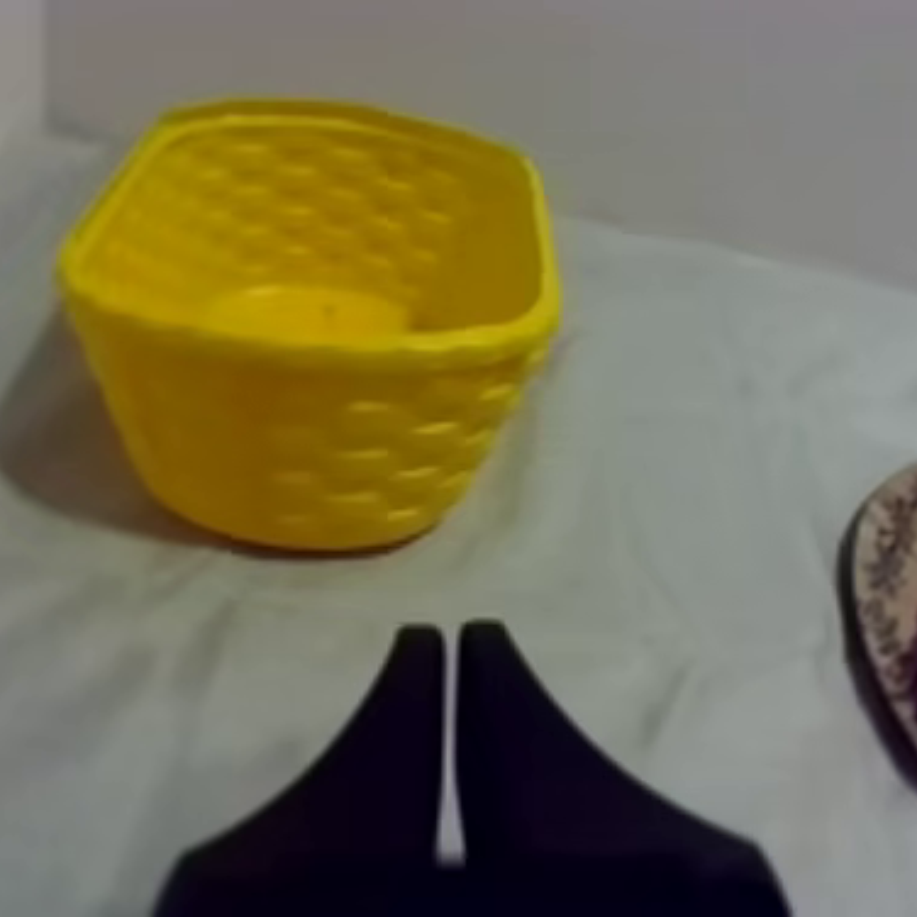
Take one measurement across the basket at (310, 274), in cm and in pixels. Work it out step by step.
True size ≈ 17.2 cm
Edges: (71, 324), (554, 324)
Size in pixels = 554 - 71 = 483 px
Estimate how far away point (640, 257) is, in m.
0.644
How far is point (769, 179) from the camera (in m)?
0.644
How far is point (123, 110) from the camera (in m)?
0.655
